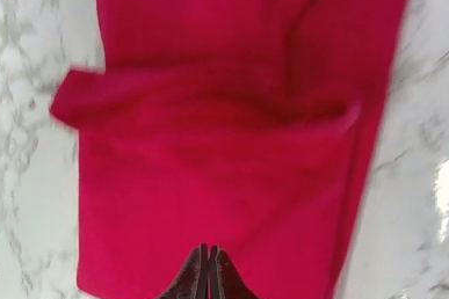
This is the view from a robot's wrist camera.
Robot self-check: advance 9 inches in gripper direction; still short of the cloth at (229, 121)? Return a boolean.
false
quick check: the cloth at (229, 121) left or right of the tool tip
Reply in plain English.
Horizontally, the cloth at (229, 121) is offset from the gripper to the right.
